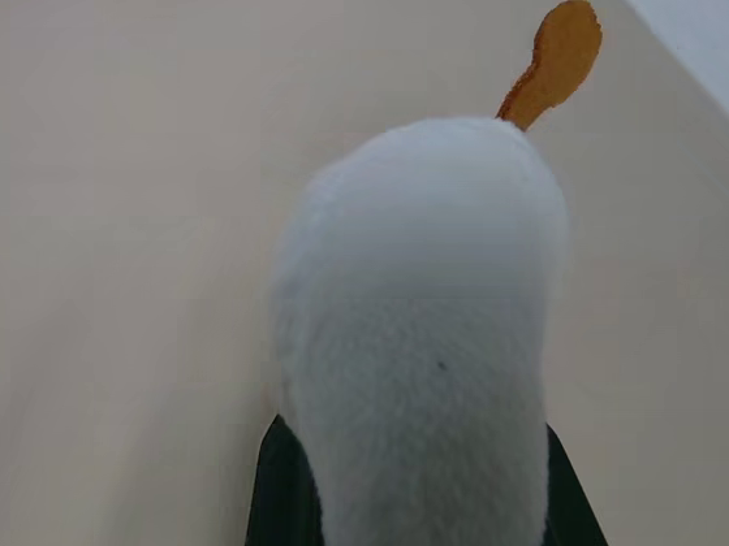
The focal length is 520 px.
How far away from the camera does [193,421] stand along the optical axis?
14.0cm

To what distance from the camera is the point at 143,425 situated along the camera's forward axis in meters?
0.139

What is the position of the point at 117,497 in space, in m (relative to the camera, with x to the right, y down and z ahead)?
(-0.063, 0.058, 0.128)

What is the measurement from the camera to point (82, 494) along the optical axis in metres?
0.128

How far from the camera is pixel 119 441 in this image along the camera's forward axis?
13.6 cm

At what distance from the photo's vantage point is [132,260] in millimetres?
173

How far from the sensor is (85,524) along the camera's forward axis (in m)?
0.124

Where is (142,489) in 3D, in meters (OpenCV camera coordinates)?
(-0.058, 0.056, 0.130)

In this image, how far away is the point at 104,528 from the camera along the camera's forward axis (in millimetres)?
123

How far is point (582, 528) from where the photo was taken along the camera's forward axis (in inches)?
2.56

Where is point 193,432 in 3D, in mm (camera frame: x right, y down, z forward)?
(-47, 44, 138)

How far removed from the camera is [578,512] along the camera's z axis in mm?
68
